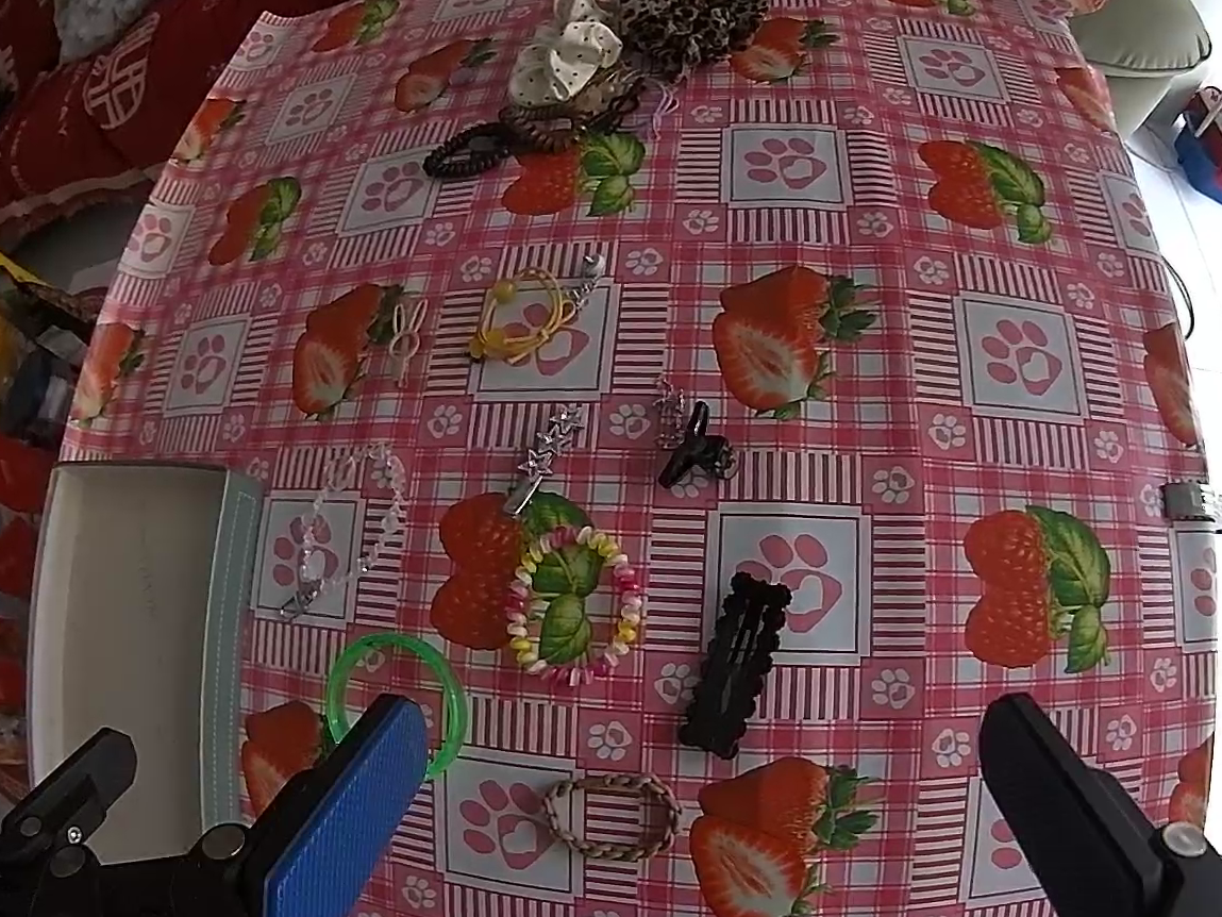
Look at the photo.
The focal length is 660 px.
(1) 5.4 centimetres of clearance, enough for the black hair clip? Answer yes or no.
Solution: yes
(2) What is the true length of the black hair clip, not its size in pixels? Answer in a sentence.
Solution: The length of the black hair clip is about 8.0 centimetres.
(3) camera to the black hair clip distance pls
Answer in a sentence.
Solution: The estimated depth of the black hair clip from the camera is 28.1 centimetres.
